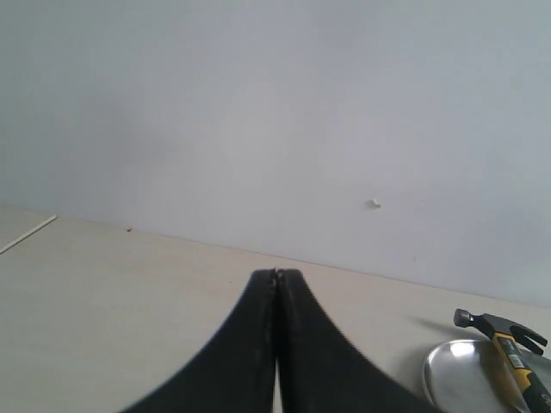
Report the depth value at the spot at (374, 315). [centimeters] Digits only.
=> 60.2
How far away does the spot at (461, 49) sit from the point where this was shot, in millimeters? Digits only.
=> 593
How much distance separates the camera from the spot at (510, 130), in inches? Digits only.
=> 24.9
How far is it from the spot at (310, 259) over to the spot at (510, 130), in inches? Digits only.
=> 14.4
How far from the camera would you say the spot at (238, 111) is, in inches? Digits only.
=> 24.7
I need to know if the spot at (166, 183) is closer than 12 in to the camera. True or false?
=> false
